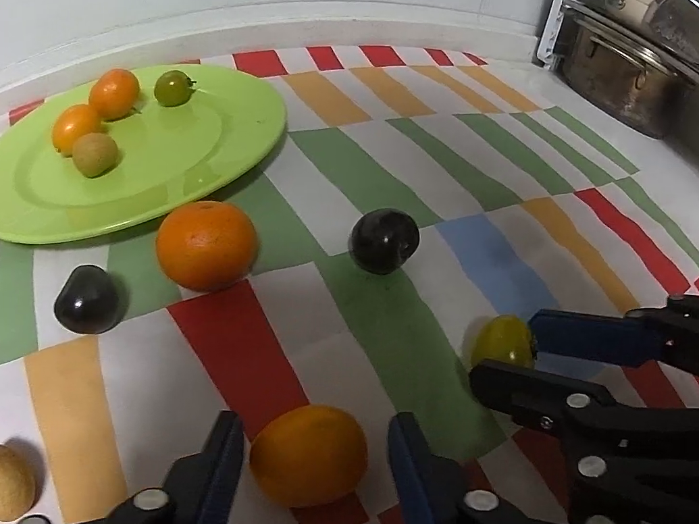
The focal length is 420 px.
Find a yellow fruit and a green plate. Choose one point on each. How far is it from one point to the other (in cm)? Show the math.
Yellow fruit: at (311, 457), depth: about 11.1 cm
Green plate: at (25, 195), depth: about 19.9 cm
Offset across the image: about 20.8 cm
Depth offset = 19.9 - 11.1 = 8.8 cm
Distance = sqrt(offset across the image^2 + depth offset^2) = sqrt(20.8^2 + 8.8^2) = 22.6 cm
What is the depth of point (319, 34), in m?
0.342
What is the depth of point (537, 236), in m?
0.215
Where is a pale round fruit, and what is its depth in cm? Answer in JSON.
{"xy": [96, 152], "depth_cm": 20.1}
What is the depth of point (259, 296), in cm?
17.4
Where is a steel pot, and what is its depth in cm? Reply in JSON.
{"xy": [622, 76], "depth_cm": 35.1}
